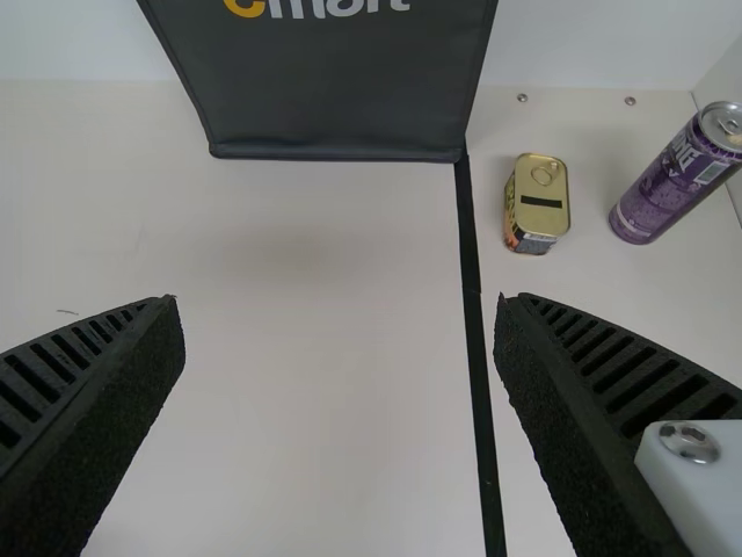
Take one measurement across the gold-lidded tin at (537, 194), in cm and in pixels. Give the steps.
True size ≈ 10.7 cm
Edges: (537, 154), (537, 254)
Size in the image = 254 - 154 = 100 px
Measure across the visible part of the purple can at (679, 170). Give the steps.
True size ≈ 5.5 cm
Edges: (661, 152), (705, 196)
Size in the image = sqrt((705 - 661)^2 + (196 - 152)^2) = 62 px
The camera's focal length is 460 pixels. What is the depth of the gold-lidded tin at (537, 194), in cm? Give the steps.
Distance = focal length * true size / size in the image = 460 * 10.7 / 100 = 49.2 cm
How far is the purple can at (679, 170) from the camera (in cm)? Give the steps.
Distance = focal length * true size / size in the image = 460 * 5.5 / 62 = 40.8 cm
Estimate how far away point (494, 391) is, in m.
0.428
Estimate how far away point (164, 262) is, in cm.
47.9
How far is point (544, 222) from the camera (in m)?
0.451
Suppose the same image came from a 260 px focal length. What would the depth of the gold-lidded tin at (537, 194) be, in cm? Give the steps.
Distance = focal length * true size / size in the image = 260 * 10.7 / 100 = 27.8 cm
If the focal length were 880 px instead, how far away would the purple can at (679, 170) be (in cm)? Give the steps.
Distance = focal length * true size / size in the image = 880 * 5.5 / 62 = 78.1 cm
